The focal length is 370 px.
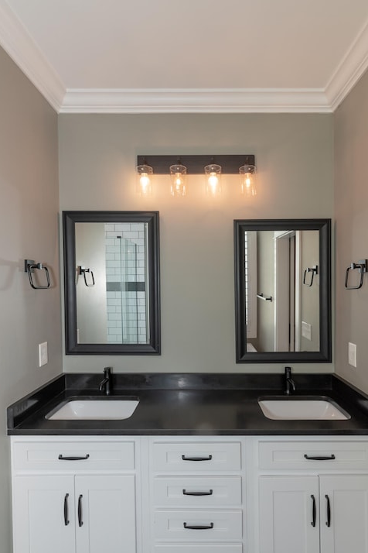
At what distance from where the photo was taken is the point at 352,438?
1.73m

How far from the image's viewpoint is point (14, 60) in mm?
1895

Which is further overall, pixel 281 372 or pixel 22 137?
pixel 281 372

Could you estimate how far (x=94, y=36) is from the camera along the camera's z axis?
1.87 meters

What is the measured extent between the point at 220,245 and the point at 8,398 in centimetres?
147

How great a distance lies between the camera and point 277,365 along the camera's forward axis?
2388 millimetres

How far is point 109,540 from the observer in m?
1.75

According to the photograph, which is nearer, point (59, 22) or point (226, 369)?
point (59, 22)

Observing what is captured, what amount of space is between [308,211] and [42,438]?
2009mm

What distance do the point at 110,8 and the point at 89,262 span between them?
134 centimetres

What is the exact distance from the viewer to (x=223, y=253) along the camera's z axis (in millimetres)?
2419

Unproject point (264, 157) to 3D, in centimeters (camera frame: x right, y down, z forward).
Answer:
(51, -75, 242)

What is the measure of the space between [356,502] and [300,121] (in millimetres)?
2169

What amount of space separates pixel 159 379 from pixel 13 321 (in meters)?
0.97

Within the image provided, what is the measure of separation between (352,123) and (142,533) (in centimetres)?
241

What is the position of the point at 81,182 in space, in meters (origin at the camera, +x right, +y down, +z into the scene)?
(-0.65, -0.60, 2.47)

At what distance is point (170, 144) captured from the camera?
8.01 ft

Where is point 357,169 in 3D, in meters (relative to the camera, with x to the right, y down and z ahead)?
(0.94, -0.58, 2.04)

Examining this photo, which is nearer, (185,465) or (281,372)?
(185,465)

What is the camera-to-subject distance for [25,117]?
2.02 m

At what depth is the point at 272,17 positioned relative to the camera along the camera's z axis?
1.73 metres
